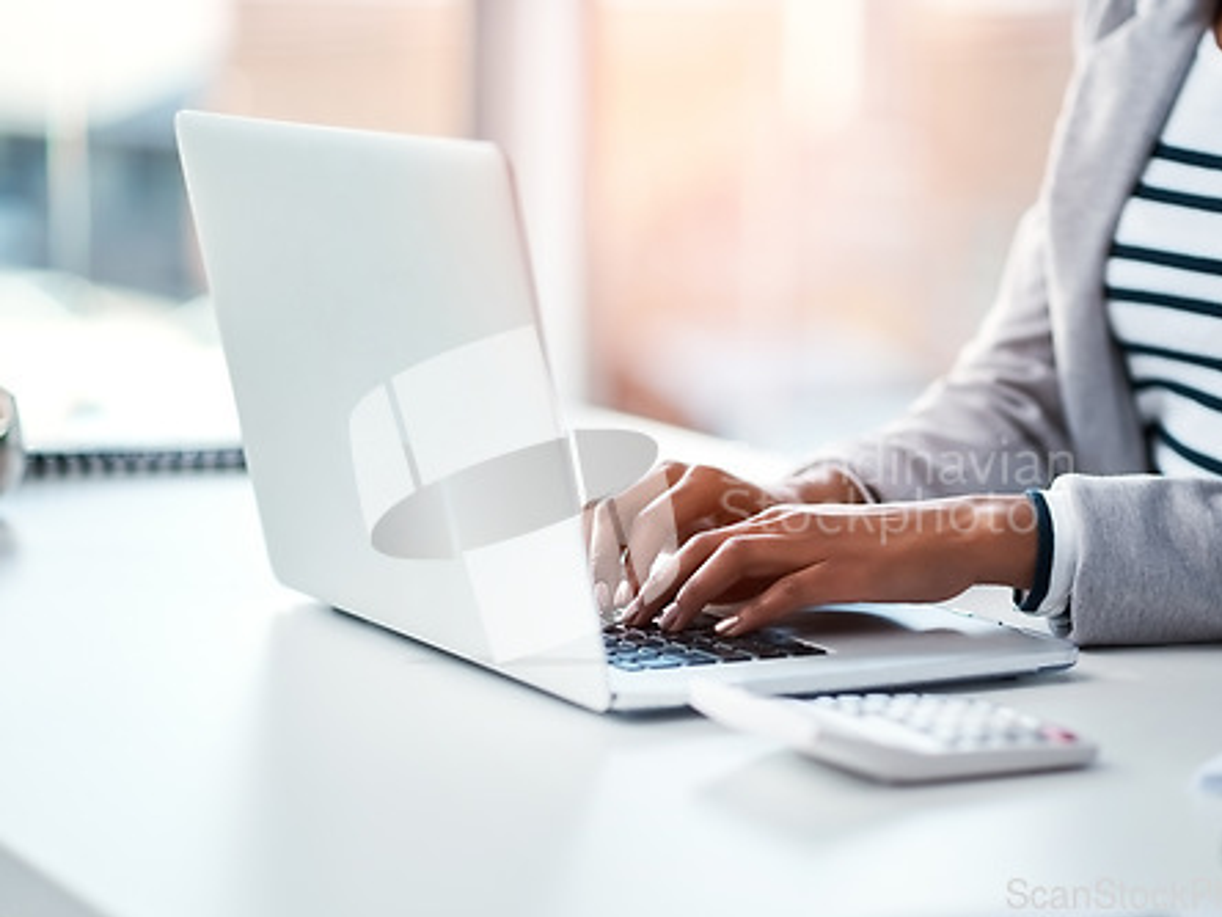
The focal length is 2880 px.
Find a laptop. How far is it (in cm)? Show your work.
Position in the image: (466, 428)
Opposite edges: (177, 130), (912, 684)
Span in the image = sqrt((912 - 177)**2 + (684 - 130)**2) = 920 px
Physical span ~ 39.0 cm
Distance from the camera = focal length * physical span / span in the image = 2880 * 39.0 / 920 = 122.1 cm
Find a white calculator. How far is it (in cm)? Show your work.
Position in the image: (901, 733)
Opposite edges: (692, 703), (1094, 755)
Span in the image = sqrt((1094 - 692)**2 + (755 - 703)**2) = 405 px
Physical span ~ 15.4 cm
Distance from the camera = focal length * physical span / span in the image = 2880 * 15.4 / 405 = 109.5 cm
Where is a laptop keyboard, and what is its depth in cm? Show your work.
Position in the image: (697, 648)
Opposite edges: (606, 648), (821, 648)
Span in the image = 821 - 606 = 215 px
Physical span ~ 9.2 cm
Distance from the camera = focal length * physical span / span in the image = 2880 * 9.2 / 215 = 123.2 cm
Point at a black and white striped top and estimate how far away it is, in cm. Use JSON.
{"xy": [1212, 265], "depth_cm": 157.6}
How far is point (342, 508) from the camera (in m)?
1.319
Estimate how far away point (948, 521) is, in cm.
130.1
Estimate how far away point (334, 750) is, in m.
1.139
